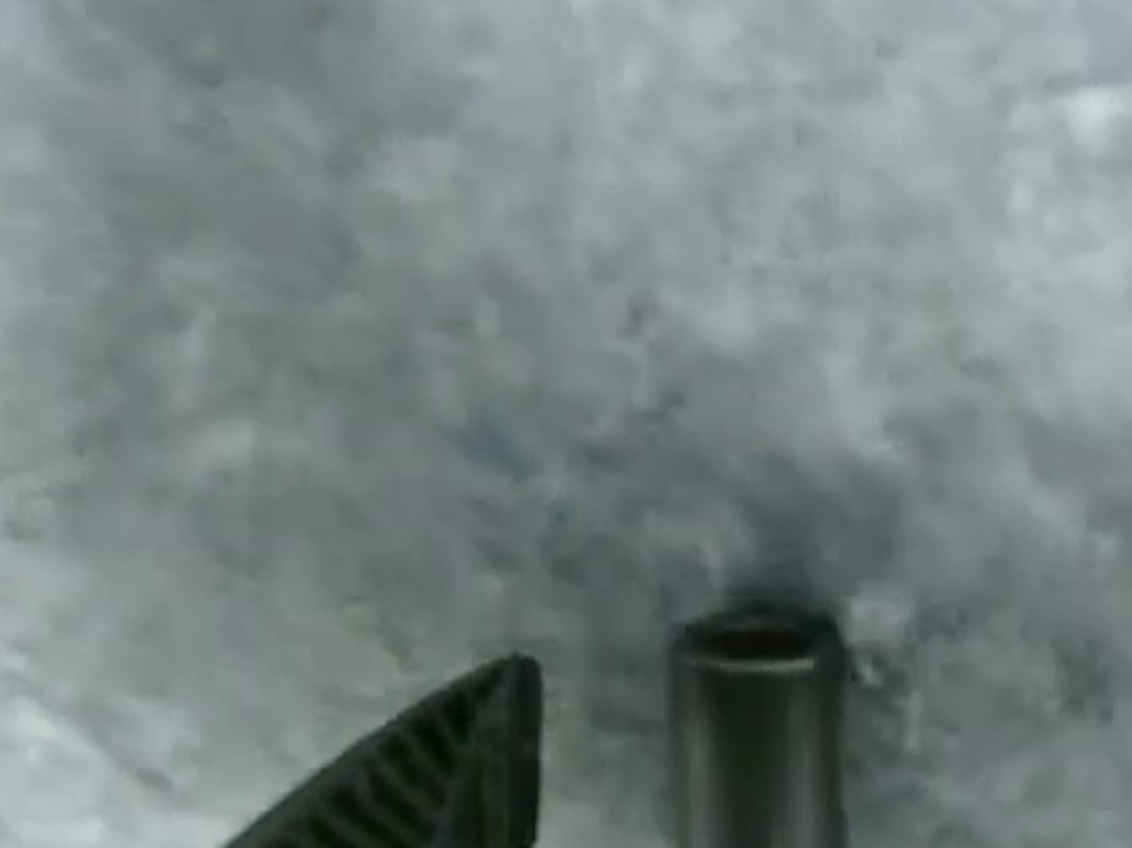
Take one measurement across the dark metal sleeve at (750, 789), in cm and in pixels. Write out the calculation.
Real size ≈ 1.8 cm
Edge pixels: (675, 789), (841, 789)
Size in the image = 841 − 675 = 166 px
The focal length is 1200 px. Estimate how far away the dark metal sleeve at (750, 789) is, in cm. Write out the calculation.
Distance from the camera = focal length × real size / size in the image = 1200 × 1.8 / 166 = 13.0 cm
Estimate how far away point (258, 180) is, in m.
0.144
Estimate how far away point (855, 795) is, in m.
0.135
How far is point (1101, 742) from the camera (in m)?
0.124
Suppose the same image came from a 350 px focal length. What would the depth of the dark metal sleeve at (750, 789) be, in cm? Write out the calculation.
Distance from the camera = focal length × real size / size in the image = 350 × 1.8 / 166 = 3.8 cm
